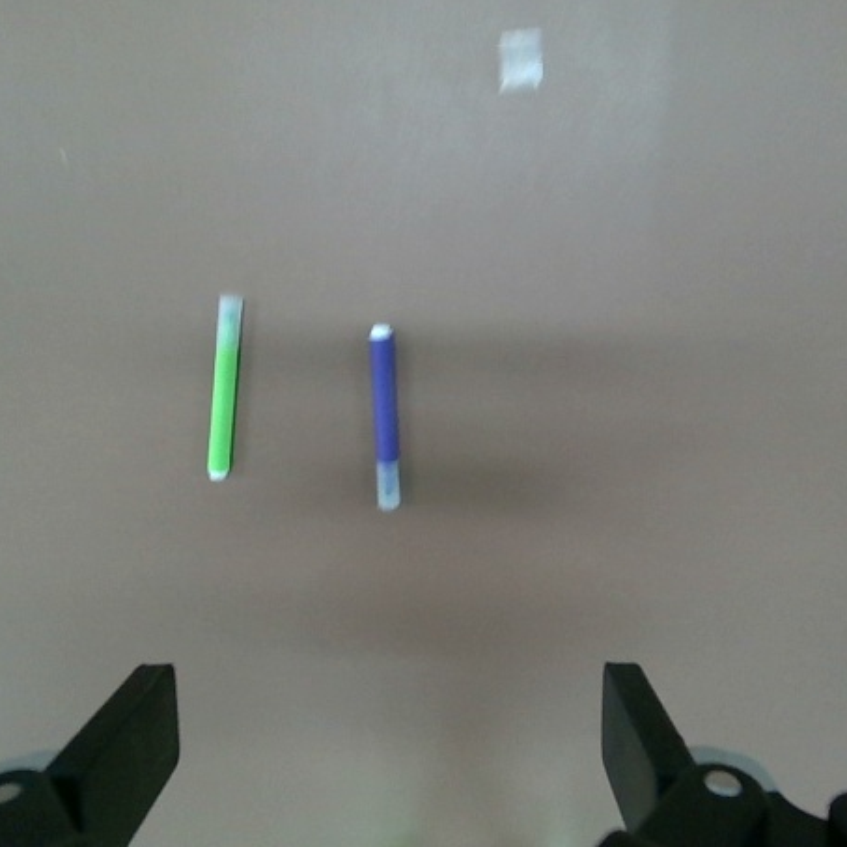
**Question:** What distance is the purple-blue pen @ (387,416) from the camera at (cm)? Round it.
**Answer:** 50 cm

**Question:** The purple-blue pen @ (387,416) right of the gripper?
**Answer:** no

